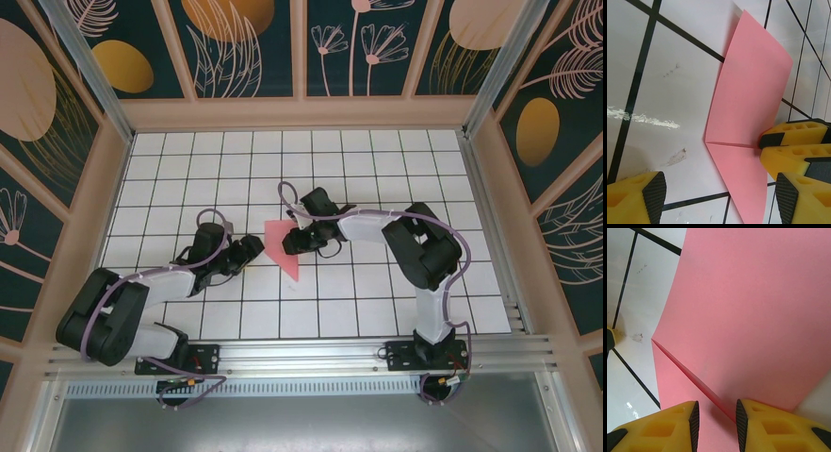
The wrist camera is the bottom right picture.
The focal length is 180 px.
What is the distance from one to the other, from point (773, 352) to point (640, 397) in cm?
11.5

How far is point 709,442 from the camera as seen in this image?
10.8 centimetres

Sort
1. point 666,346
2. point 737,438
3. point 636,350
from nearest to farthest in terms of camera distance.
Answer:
point 737,438 → point 666,346 → point 636,350

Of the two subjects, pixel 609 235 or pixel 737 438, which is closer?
pixel 737 438

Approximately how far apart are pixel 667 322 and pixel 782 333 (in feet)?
0.245

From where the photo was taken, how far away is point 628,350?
150 mm

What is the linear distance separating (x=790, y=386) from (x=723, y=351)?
3.6cm

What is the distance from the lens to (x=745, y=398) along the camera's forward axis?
0.093 metres

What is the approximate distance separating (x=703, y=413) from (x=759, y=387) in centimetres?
4.1

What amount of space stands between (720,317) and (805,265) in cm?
4.4

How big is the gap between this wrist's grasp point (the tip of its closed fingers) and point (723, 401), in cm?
0.8

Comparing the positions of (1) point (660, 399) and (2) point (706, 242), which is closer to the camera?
(2) point (706, 242)

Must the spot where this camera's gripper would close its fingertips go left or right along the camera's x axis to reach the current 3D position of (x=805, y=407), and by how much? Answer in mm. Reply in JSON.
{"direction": "right", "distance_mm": 37}

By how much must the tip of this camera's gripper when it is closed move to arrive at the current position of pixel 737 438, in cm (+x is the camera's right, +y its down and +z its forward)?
(1.0, 1.7, 0.5)

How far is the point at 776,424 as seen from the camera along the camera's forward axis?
70 millimetres

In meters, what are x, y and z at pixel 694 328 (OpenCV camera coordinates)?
(-0.014, -0.007, 0.108)

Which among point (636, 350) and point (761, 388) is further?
point (636, 350)

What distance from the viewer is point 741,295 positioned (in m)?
0.089

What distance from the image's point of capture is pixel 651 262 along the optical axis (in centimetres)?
12.5

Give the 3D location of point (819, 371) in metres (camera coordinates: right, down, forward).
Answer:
(0.040, 0.012, 0.073)

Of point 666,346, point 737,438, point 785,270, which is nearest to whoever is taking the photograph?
point 785,270

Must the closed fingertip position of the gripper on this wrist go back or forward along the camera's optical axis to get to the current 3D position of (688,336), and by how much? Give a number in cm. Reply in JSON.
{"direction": "forward", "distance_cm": 1.8}

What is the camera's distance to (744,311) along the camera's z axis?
8.8 cm

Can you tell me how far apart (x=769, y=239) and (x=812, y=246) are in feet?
0.060

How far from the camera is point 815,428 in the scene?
62 millimetres

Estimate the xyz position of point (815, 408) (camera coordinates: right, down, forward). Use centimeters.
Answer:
(4.0, 2.8, 7.6)

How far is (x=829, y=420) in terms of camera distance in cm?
7.3
